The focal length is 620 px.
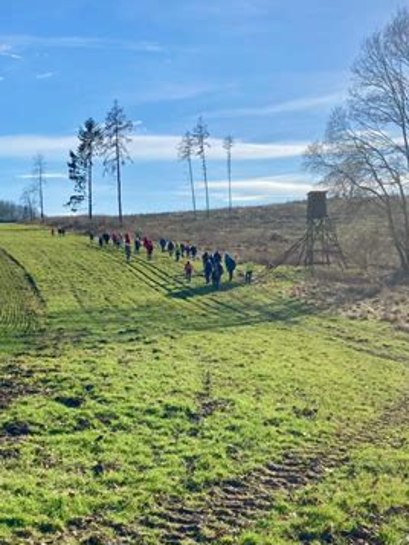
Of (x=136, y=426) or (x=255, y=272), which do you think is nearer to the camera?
(x=136, y=426)

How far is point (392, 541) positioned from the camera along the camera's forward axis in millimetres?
9064

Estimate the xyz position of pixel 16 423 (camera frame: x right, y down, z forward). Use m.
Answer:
(-4.19, 3.36, 13.59)

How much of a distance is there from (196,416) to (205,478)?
13.2 ft

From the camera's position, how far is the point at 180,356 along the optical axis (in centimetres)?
2237

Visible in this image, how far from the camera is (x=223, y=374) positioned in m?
19.8

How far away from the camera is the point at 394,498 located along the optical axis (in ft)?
34.9

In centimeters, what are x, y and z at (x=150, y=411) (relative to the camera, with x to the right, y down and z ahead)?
(-135, 346, 1528)

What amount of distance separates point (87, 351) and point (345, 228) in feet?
170

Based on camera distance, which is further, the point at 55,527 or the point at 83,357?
the point at 83,357

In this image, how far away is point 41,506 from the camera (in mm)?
9510

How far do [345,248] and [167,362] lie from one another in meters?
38.4

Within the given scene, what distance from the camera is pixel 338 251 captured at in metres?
53.1

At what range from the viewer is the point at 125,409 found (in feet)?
49.6

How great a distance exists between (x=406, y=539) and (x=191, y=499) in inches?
135

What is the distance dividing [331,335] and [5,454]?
64.9 ft

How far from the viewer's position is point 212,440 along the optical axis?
13.4 metres

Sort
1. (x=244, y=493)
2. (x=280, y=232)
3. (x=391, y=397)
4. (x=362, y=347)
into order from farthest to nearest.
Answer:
(x=280, y=232) > (x=362, y=347) > (x=391, y=397) > (x=244, y=493)

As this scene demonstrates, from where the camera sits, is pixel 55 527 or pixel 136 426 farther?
pixel 136 426

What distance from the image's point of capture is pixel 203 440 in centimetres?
1338

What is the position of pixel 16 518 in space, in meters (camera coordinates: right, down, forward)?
(-2.80, 3.65, 9.02)

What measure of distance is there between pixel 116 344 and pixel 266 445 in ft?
37.5

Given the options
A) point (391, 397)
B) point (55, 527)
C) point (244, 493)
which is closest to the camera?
point (55, 527)
